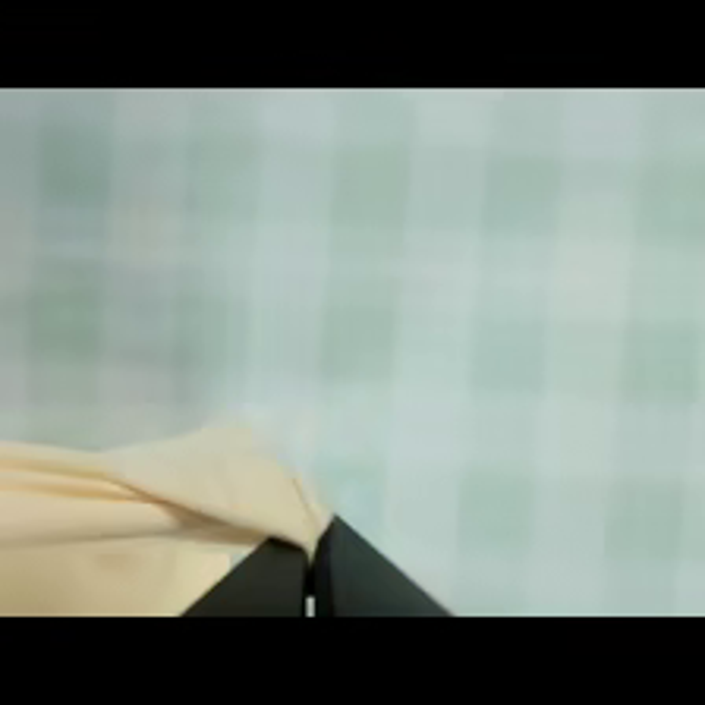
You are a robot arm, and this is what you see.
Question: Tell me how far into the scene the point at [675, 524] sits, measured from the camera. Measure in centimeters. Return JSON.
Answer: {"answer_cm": 39.5}

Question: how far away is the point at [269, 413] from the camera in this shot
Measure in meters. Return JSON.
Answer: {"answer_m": 0.395}

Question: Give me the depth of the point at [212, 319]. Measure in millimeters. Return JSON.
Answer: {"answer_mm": 393}

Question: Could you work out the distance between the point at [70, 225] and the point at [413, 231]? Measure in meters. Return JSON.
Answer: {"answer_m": 0.185}

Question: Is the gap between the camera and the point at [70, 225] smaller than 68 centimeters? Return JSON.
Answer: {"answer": true}

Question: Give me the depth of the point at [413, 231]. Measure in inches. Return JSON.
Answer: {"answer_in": 15.3}

